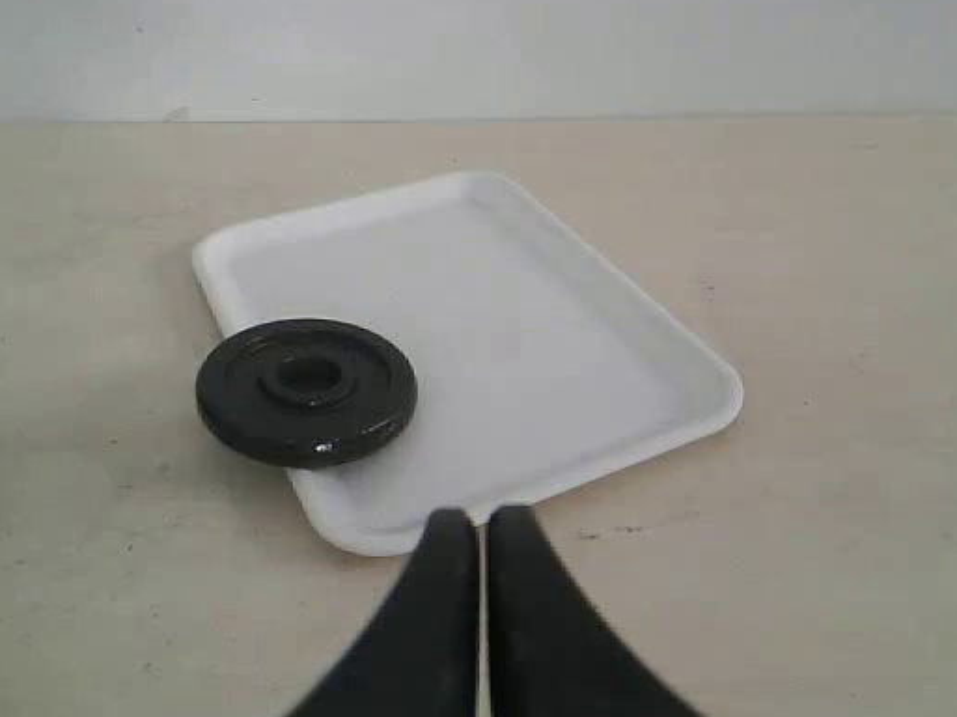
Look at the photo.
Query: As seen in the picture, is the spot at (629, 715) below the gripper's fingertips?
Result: yes
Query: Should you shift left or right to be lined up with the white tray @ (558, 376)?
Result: right
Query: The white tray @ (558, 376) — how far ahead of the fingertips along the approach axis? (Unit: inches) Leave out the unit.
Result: 11.6
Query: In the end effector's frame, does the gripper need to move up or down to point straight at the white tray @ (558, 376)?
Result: down
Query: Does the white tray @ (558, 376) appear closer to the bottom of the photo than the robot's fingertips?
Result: no
